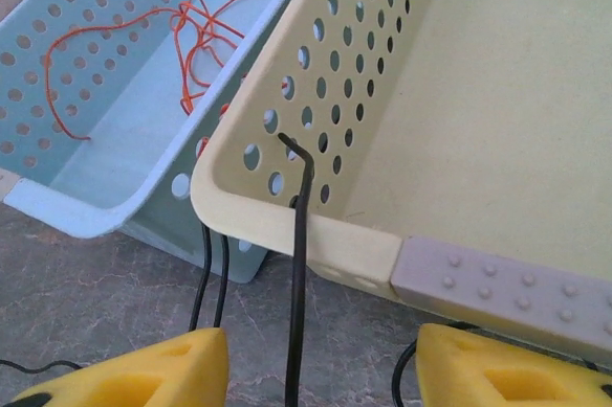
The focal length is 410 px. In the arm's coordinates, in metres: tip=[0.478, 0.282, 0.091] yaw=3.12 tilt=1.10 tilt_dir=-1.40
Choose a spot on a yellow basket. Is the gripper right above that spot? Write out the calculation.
Yellow basket: at (367, 256)
Spot straight below the gripper: (386, 391)
Error right in the picture ≈ 0.016 m (as if seen from straight overhead; perspective puts the point's pixel left of the landing spot)
Error up in the picture ≈ 0.012 m
Picture right, in the arm's axes = (cos(yaw), sin(yaw)) = (cos(3.12), sin(3.12)) = (-1.000, 0.022)
Picture up, in the arm's axes = (-sin(yaw), cos(yaw)) = (-0.022, -1.000)
Move = error right × picture right + error up × picture up = 0.016 × (-1.000, 0.022) + 0.012 × (-0.022, -1.000) = (-0.016, -0.012) m
Goal = tip + move = (0.478, 0.282) + (-0.016, -0.012) = (0.462, 0.270) m
Length of the move = √((-0.016)² + (-0.012)²) = 0.02000 m
Lined up (within 0.02 m)? 0.02000 ≥ 0.02, so no
